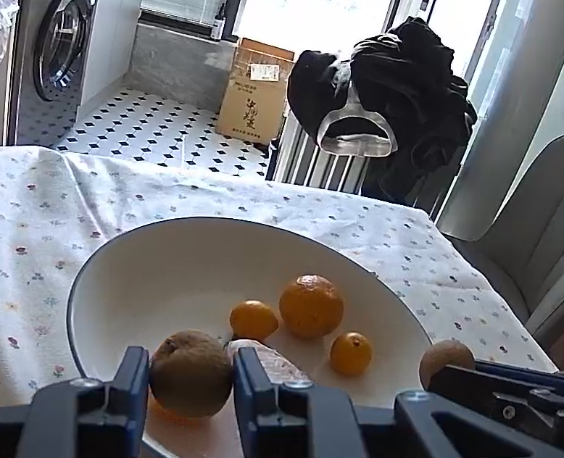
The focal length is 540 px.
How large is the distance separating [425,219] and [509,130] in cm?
80.8

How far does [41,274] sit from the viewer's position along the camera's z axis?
0.306m

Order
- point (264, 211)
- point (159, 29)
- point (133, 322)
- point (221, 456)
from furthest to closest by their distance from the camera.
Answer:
point (159, 29) > point (264, 211) > point (133, 322) > point (221, 456)

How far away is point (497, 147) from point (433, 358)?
1.179 m

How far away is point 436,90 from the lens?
45.86 inches

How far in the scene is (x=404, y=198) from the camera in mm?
1273

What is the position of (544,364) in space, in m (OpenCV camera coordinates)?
(0.220, 0.109, 0.398)

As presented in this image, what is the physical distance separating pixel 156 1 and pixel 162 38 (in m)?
0.214

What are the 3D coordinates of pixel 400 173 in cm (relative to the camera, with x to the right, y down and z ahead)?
(27.2, -12.5, 120.7)

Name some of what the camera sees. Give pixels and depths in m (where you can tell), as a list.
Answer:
- brown kiwi (191,374)
- white bowl (127,256): 0.295 m

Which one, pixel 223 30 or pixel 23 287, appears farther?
pixel 223 30

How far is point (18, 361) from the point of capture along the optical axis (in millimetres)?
240

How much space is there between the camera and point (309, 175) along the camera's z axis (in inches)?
52.03

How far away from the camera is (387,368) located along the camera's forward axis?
1.021 ft

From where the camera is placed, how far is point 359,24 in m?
2.668

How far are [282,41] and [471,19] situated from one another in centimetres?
133.4

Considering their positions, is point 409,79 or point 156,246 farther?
point 409,79

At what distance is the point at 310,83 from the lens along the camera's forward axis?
1.194 meters
